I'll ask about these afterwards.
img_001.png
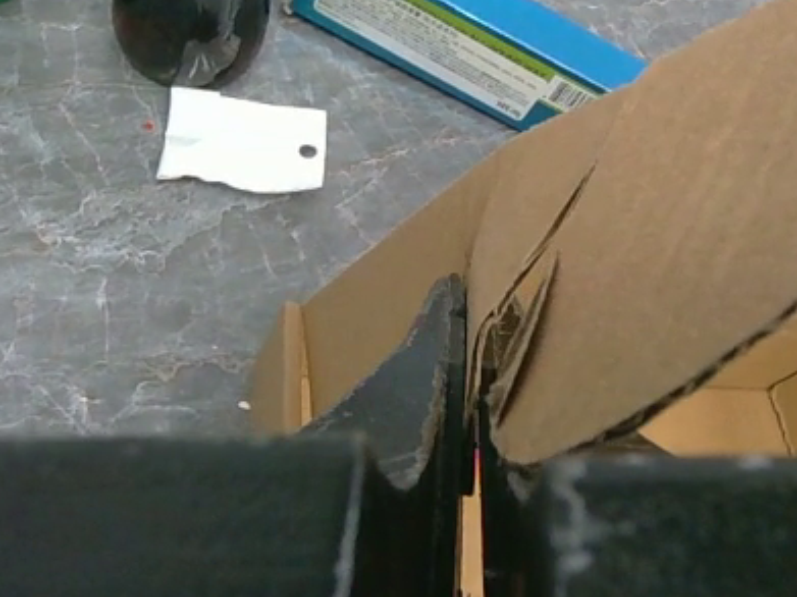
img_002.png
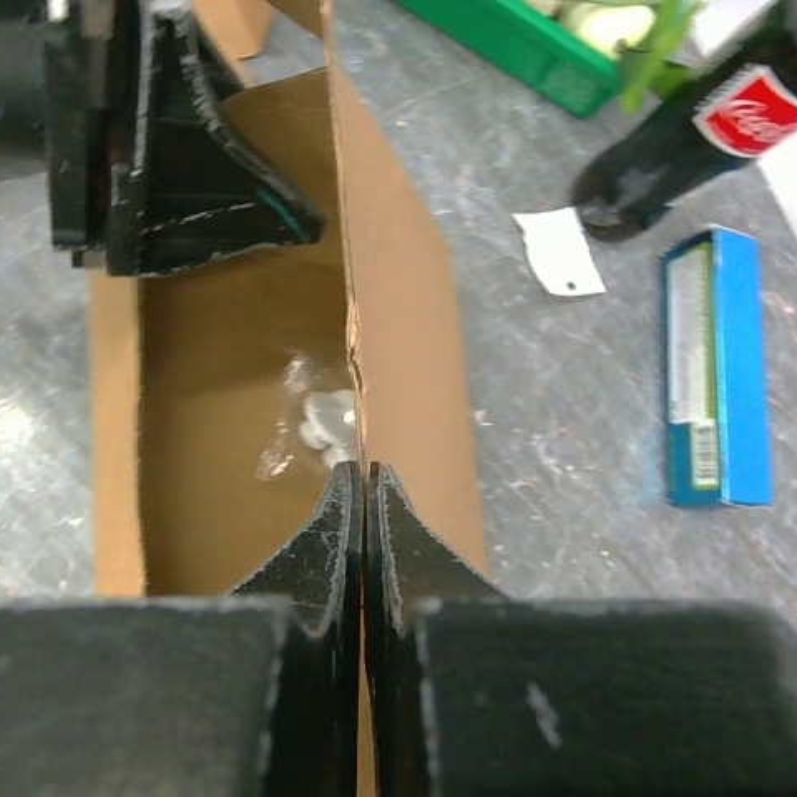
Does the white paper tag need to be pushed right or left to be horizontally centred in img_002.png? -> Left.
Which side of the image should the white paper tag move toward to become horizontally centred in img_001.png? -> Right.
